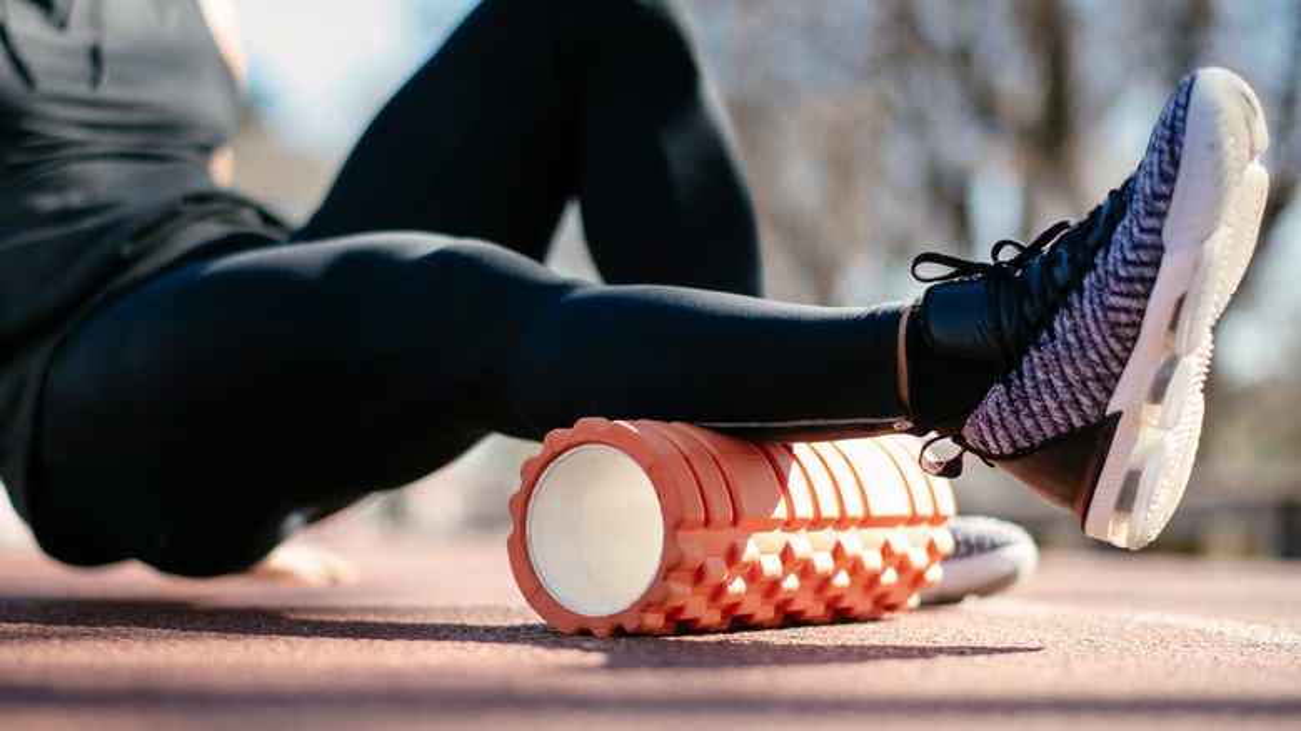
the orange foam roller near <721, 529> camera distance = 112.1 centimetres
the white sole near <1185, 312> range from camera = 102.6 centimetres
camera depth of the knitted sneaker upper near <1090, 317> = 104.5 centimetres
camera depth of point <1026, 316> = 106.3 centimetres
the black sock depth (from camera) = 106.7 centimetres
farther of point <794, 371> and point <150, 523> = Point <150, 523>
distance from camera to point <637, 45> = 138.6 centimetres
